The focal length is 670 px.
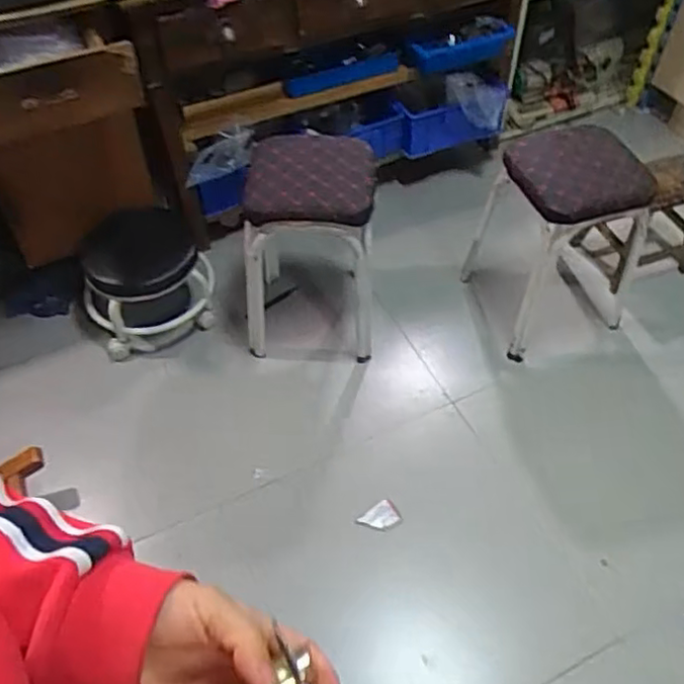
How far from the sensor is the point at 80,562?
1.123ft

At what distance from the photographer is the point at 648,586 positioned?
1.32m

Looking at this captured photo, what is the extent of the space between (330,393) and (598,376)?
0.67 metres

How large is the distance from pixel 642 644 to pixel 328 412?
2.466 ft

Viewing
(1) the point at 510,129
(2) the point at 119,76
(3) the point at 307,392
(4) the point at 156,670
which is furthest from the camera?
(1) the point at 510,129

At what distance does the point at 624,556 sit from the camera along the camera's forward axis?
136.1 cm

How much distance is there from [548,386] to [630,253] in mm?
452

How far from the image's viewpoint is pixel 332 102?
1.79m

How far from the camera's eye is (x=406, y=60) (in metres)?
1.76

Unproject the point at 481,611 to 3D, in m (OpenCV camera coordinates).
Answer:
(0.268, 0.517, 1.310)

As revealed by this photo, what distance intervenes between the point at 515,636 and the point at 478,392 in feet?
1.79

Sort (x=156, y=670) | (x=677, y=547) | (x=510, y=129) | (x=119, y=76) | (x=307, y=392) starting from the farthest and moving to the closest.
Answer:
(x=510, y=129), (x=307, y=392), (x=677, y=547), (x=119, y=76), (x=156, y=670)

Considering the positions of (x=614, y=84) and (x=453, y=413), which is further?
(x=614, y=84)

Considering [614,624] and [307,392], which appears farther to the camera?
[307,392]

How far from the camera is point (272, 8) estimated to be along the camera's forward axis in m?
1.40

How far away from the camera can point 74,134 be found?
49.02 inches

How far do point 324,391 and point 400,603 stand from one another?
0.49 meters

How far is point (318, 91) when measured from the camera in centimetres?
174.2

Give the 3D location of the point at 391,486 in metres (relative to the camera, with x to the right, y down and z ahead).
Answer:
(0.105, 0.305, 1.435)

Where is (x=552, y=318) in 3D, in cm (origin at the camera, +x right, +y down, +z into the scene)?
(56.3, -6.5, 178.1)

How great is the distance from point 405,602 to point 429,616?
5.2cm

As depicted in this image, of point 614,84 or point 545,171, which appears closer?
point 545,171

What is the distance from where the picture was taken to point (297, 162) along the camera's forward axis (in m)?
1.41
